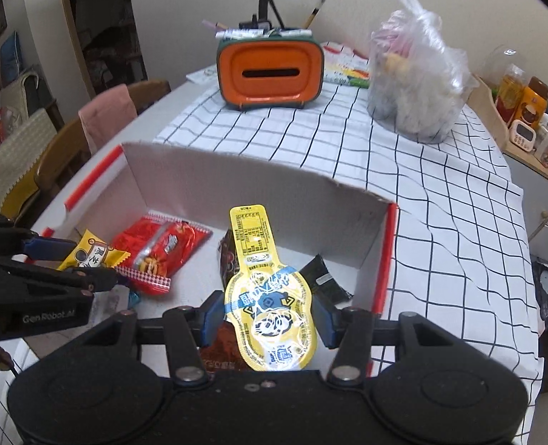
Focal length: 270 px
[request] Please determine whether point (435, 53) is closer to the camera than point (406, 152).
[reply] yes
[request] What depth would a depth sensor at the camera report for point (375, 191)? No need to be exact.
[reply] approx. 342 millimetres
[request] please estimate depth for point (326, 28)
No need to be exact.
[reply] approx. 658 millimetres
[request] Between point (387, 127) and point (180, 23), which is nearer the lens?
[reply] point (387, 127)
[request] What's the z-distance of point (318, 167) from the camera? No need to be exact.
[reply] approx. 373 millimetres
